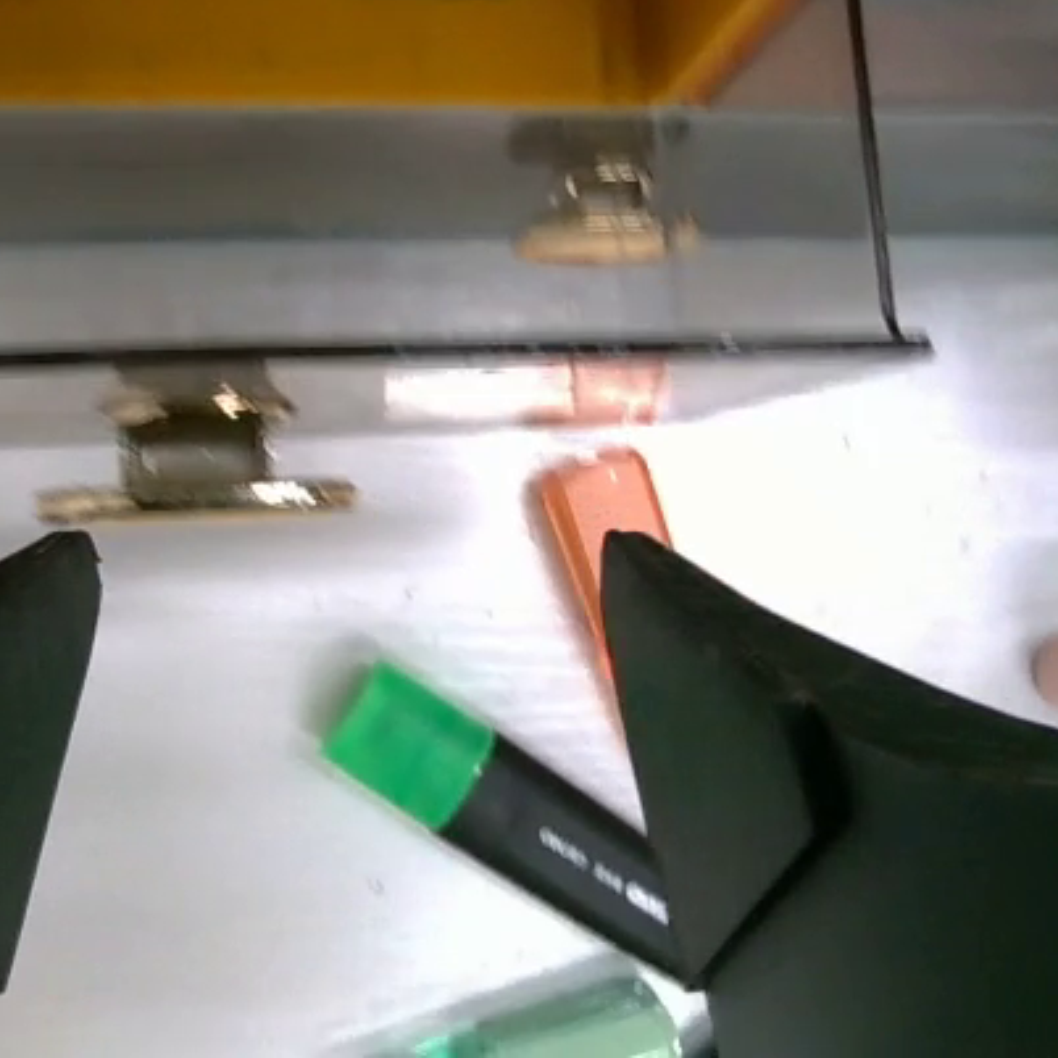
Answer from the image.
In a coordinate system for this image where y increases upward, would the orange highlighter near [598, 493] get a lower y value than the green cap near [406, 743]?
no
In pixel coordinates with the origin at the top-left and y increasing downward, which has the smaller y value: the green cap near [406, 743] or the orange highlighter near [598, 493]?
the orange highlighter
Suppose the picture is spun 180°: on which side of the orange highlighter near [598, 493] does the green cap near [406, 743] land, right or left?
right
